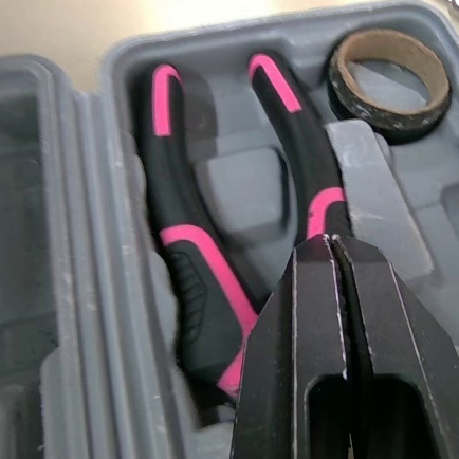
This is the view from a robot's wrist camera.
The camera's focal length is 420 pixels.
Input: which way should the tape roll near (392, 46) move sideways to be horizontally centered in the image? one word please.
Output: Left
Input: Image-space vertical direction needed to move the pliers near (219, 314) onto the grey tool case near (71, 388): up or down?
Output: Down
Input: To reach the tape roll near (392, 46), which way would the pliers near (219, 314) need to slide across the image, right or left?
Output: Right
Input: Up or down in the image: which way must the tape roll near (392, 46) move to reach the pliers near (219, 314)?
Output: Down
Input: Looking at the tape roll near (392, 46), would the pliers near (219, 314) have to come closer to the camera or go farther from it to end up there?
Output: Farther
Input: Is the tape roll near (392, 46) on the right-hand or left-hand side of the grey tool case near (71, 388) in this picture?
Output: Right
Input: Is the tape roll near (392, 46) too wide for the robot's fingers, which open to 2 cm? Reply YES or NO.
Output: YES
